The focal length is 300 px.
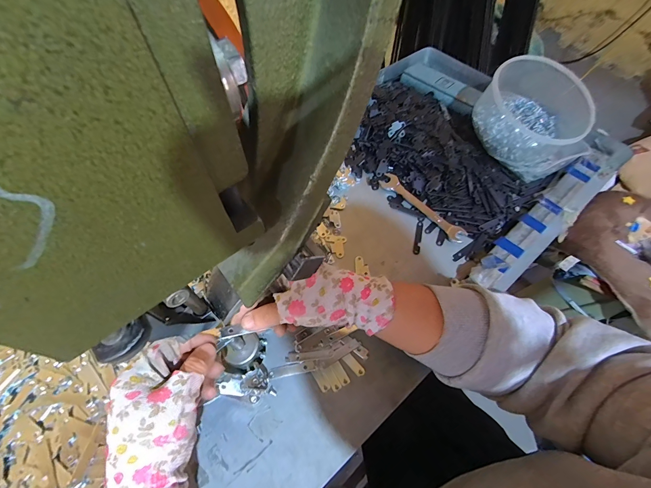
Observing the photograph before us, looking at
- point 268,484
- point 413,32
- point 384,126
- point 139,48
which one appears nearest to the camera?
point 139,48

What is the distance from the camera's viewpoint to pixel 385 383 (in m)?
0.32

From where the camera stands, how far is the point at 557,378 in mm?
257

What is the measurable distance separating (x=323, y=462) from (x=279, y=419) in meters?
0.06

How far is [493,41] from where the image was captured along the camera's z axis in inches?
61.87

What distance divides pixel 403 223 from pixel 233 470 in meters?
0.34

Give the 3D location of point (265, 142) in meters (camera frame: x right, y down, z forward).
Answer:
(-0.029, -0.049, 0.146)

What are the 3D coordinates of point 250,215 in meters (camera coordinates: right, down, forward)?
(-0.034, -0.013, 0.138)

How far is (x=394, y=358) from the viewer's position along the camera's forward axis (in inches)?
13.10

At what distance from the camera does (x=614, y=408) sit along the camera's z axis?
0.23 meters

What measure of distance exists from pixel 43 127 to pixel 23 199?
0.74 inches

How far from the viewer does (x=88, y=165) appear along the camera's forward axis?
0.08 metres

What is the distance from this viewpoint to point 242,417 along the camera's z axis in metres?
0.31

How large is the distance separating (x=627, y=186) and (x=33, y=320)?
6.605 ft

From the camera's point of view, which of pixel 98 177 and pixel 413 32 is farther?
pixel 413 32

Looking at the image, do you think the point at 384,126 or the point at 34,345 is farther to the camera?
the point at 384,126

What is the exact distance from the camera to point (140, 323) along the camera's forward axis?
0.15m

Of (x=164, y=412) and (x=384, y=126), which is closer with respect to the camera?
(x=164, y=412)

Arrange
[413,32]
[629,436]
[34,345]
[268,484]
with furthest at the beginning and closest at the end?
[413,32] > [268,484] > [629,436] > [34,345]

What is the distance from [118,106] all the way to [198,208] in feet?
0.14

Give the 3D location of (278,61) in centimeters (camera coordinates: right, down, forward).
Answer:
(-1.9, -7.3, 12.2)

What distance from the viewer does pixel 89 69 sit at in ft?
0.21

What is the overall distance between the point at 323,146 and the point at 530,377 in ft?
0.93
